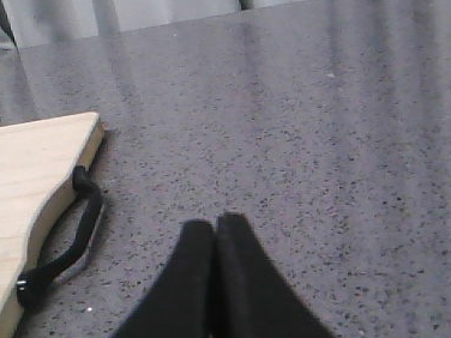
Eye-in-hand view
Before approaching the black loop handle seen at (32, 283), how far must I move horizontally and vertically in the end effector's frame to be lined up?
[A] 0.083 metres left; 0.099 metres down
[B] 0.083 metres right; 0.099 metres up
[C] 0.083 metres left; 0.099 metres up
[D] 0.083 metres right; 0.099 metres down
[A] 0.083 metres left; 0.099 metres down
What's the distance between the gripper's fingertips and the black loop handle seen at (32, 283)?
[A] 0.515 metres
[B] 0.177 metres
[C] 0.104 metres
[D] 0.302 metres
[B] 0.177 metres
